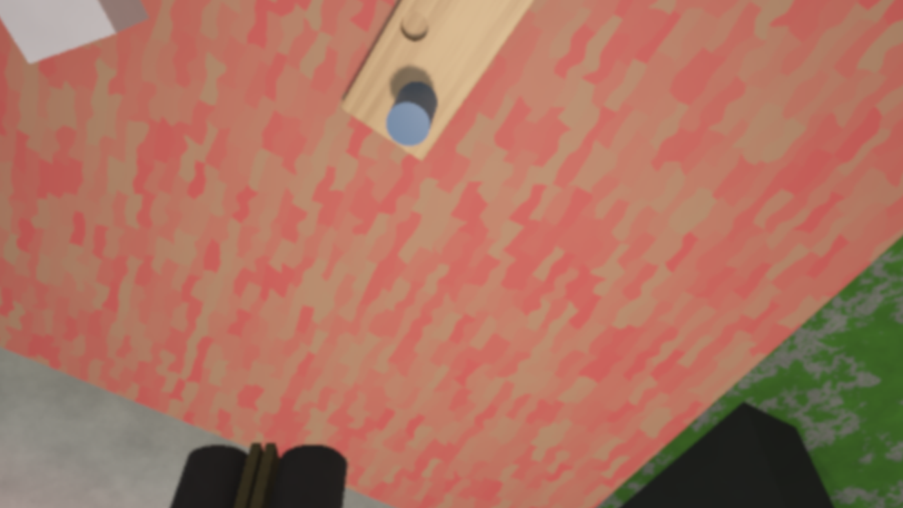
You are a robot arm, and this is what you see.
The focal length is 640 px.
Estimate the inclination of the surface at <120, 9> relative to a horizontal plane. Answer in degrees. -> 90 deg.
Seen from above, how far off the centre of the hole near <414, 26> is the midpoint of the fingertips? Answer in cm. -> 1.8 cm.
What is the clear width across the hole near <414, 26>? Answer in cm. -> 1.6 cm.
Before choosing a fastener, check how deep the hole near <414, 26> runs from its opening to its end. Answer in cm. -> 0.7 cm.
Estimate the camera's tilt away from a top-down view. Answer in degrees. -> 32 deg.
